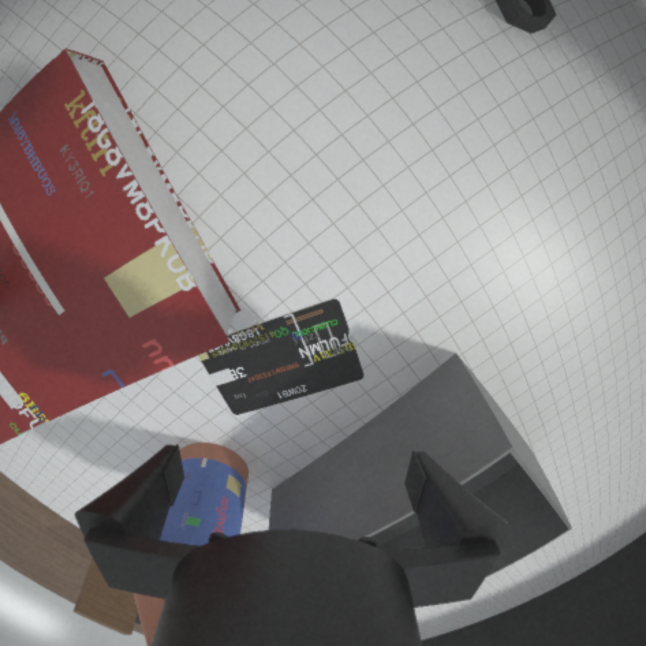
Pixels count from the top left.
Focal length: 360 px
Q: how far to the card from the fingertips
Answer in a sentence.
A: Distance is 82 millimetres.
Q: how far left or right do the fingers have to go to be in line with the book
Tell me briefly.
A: 106 millimetres to the left, roughly.
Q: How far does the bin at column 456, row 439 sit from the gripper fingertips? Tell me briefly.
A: About 85 millimetres straight-line.
